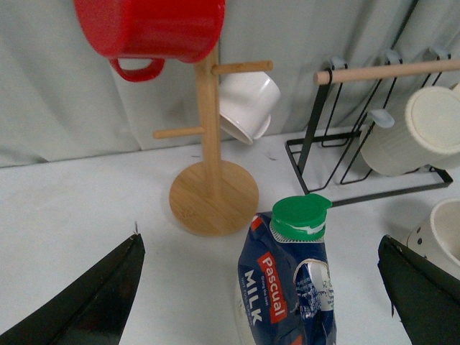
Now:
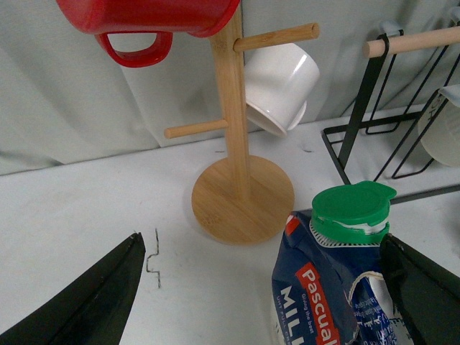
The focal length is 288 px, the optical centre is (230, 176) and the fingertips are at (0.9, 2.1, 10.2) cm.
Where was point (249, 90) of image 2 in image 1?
[223, 105]
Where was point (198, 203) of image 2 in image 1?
[174, 199]
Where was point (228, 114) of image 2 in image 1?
[205, 123]
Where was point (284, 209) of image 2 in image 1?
[250, 207]
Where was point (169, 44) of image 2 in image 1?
[162, 65]
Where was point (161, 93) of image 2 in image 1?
[147, 101]
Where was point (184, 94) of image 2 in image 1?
[167, 104]
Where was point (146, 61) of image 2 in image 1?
[143, 77]
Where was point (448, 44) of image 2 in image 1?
[380, 78]
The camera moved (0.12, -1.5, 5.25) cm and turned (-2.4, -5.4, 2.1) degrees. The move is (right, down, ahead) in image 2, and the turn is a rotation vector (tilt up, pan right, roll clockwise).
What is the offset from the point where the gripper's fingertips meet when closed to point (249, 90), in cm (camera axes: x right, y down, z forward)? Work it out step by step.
In image 1: (223, 105)
Lens distortion: small
Corrected for the turn = (223, 105) rotated by (2.4, 5.4, -2.1) degrees = (247, 92)
Disparity in x = 247 - 249 = -2 px, too small to triangulate
Estimated depth ≈ 24.5 cm
Right of the camera = (x - centre x) · depth / focal length = (249 - 230) · 24.5 / 288 = 1.6 cm
Down from the camera = (y - centre y) · depth / focal length = (90 - 176) · 24.5 / 288 = -7.3 cm
From the fingertips = (right, down, depth) - fingertips = (1.6, -7.3, 24.5) - (0.9, 2.1, 10.2) = (0.7, -9.4, 14.3) cm
If I closed now, would that point be between the fingertips? no
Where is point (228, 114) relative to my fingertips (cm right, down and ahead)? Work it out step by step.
In image 1: (205, 123)
Lens distortion: small
Corrected for the turn = (205, 123) rotated by (2.4, 5.4, -2.1) degrees = (230, 111)
Disparity in y = 111 - 114 = -3 px, too small to triangulate
Estimated depth ≈ 23.2 cm
Right of the camera = (x - centre x) · depth / focal length = (228 - 230) · 23.2 / 288 = -0.2 cm
Down from the camera = (y - centre y) · depth / focal length = (114 - 176) · 23.2 / 288 = -5.0 cm
From the fingertips = (right, down, depth) - fingertips = (-0.2, -5.0, 23.2) - (0.9, 2.1, 10.2) = (-1.1, -7.1, 13.0) cm
If I closed now, would that point be between the fingertips? no
